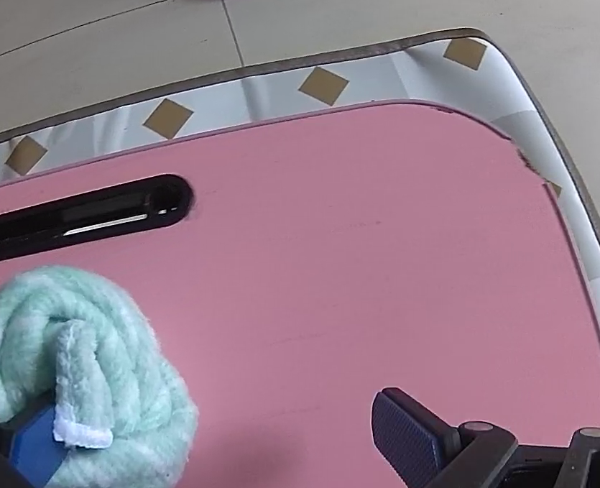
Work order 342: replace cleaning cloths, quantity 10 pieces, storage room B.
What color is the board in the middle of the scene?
The board is pink.
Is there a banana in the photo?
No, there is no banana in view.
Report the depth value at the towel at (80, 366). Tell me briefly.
It's roughly 11.3 cm from the lens.
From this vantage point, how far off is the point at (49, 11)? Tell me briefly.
The camera is 66.8 cm from the point at (49, 11).
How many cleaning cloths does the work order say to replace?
The work order says to replace 10 pieces.
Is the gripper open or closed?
The gripper is open, with its two fingers spread apart.
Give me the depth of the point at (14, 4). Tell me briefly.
Estimated at 68.6 cm.
